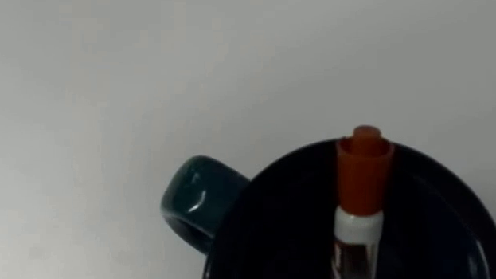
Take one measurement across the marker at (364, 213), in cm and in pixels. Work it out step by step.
Real size ≈ 1.6 cm
Edges: (335, 212), (383, 214)
Size in pixels = √((383 - 335)² + (214 - 212)²) = 48 px
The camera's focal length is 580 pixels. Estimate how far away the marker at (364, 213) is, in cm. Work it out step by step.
Distance = focal length × real size / size in pixels = 580 × 1.6 / 48 = 19.3 cm
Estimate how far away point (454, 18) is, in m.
0.325
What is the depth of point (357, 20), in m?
0.317
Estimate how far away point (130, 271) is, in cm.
27.3
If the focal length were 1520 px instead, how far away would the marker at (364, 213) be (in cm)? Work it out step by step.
Distance = focal length × real size / size in pixels = 1520 × 1.6 / 48 = 50.7 cm
